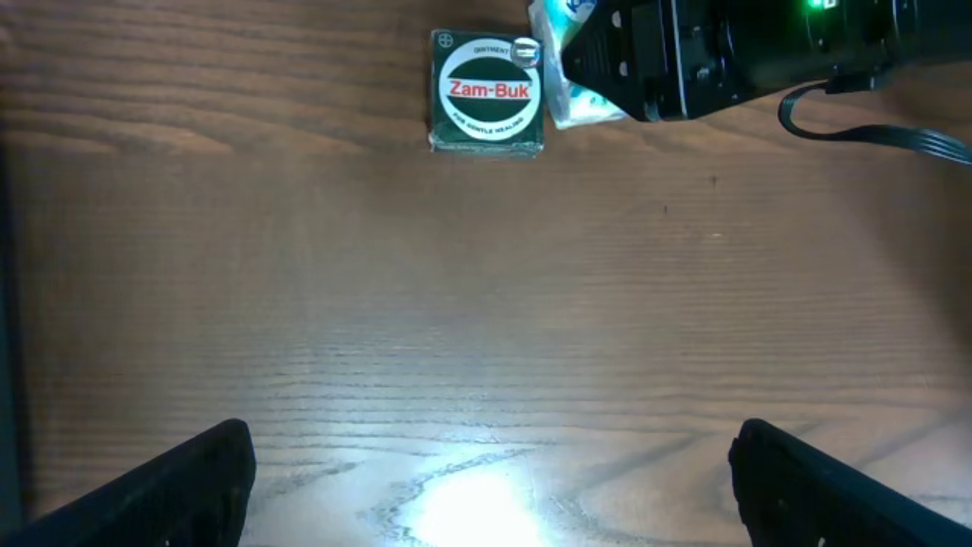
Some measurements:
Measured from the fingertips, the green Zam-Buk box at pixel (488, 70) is 8.9 in away.
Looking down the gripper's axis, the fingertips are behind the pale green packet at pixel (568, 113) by 8.4 in.
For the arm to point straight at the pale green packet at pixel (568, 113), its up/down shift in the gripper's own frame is 1.3 in up.
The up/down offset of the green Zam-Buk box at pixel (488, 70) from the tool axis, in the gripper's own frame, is 2.1 in up.
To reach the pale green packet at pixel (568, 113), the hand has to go right.
